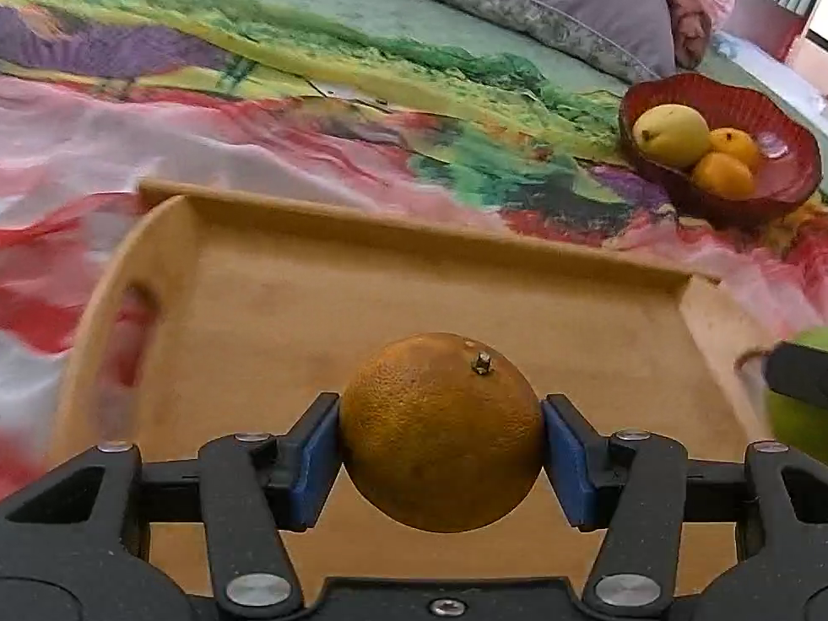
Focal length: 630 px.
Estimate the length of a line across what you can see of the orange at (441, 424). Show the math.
True span ≈ 4.4 cm
Endpoints: (441, 333), (441, 531)
Apparent span = 531 - 333 = 198 px
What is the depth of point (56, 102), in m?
0.358
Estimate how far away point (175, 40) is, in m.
0.480
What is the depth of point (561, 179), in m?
0.488
